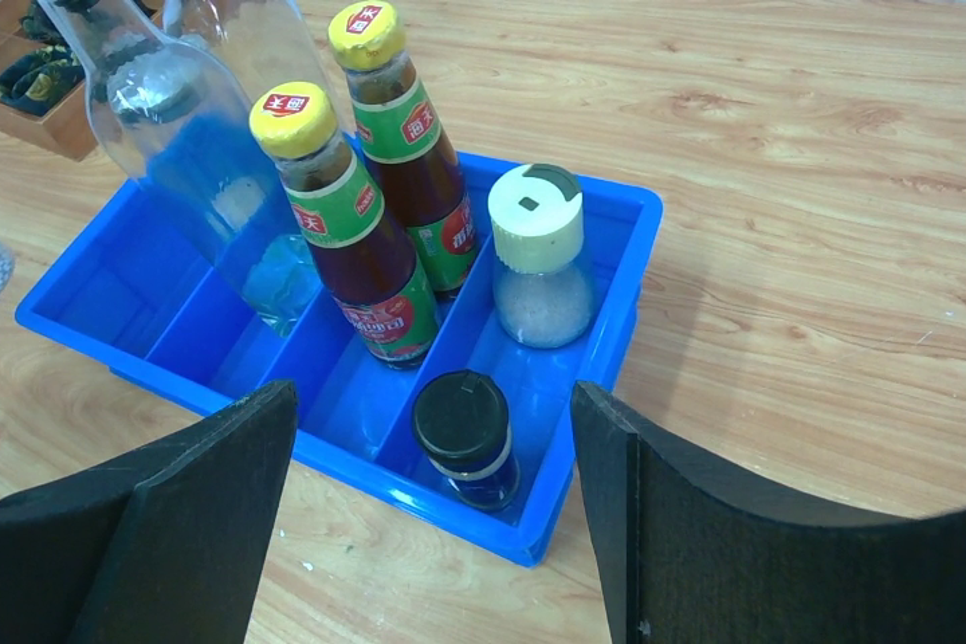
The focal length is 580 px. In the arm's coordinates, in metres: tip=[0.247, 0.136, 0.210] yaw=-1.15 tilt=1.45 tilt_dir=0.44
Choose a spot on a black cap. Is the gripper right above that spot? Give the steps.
Black cap: at (462, 403)
Where the gripper would land: (488, 509)
Gap right in the image ≈ -0.007 m
Gap up in the image ≈ 0.036 m
Image right, in the arm's axes = (cos(yaw), sin(yaw)) = (cos(-1.15), sin(-1.15)) = (0.408, -0.913)
Image up, in the arm's axes = (-sin(yaw), cos(yaw)) = (0.913, 0.408)
Move = gap right · image right + gap up · image up = -0.007 · (0.408, -0.913) + 0.036 · (0.913, 0.408) = (0.030, 0.021) m
Target = tip + move = (0.247, 0.136) + (0.030, 0.021) = (0.277, 0.157) m
Distance to move = √(0.030² + 0.021²) = 0.037 m
Lined up (within 0.02 m)? 0.037 ≥ 0.02, so no
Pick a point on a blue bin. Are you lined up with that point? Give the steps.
Blue bin: at (130, 301)
Where the gripper would land: (488, 509)
Gap right in the image ≈ -0.262 m
Gap up in the image ≈ 0.170 m
Image right, in the arm's axes = (cos(yaw), sin(yaw)) = (cos(-1.15), sin(-1.15)) = (0.408, -0.913)
Image up, in the arm's axes = (-sin(yaw), cos(yaw)) = (0.913, 0.408)
Move = gap right · image right + gap up · image up = -0.262 · (0.408, -0.913) + 0.170 · (0.913, 0.408) = (0.048, 0.309) m
Target = tip + move = (0.247, 0.136) + (0.048, 0.309) = (0.295, 0.445) m
Distance to move = √(0.048² + 0.309²) = 0.313 m
Lined up (within 0.02 m)? 0.313 ≥ 0.02, so no
